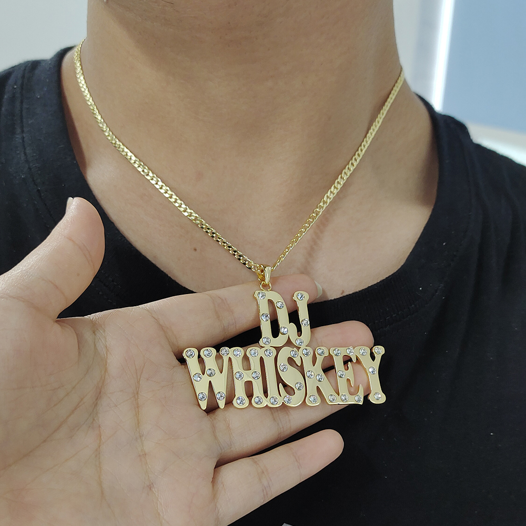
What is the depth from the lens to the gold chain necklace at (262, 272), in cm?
24.7
